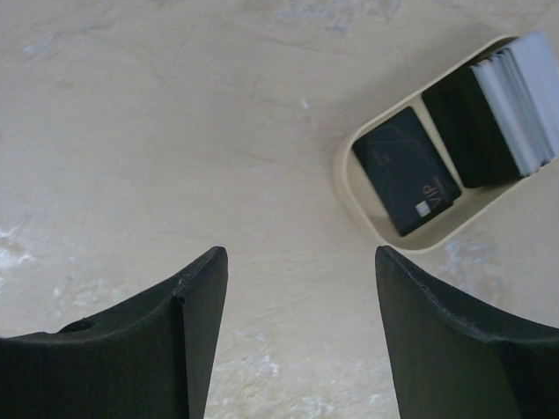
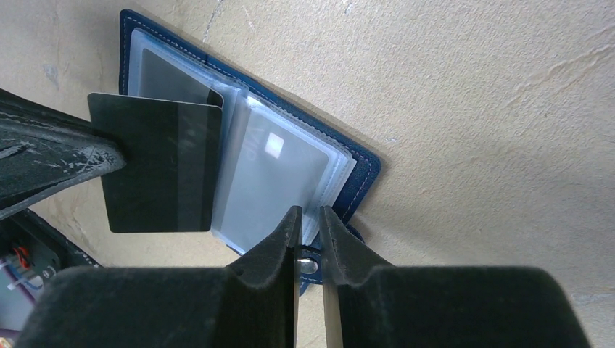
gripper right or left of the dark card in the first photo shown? left
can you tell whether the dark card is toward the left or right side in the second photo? left
